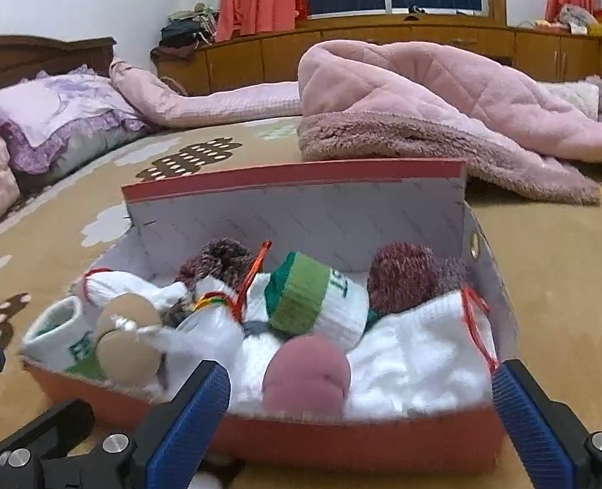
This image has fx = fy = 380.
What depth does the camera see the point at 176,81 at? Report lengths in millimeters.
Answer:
Around 2331 mm
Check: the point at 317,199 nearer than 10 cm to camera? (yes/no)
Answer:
No
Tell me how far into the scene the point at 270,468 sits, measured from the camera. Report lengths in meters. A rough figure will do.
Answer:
Around 0.16 m
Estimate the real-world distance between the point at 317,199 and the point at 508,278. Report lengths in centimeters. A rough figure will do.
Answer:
Around 15 cm
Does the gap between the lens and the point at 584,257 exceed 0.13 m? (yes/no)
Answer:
Yes
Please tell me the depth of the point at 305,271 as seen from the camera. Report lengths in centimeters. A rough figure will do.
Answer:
Around 20 cm
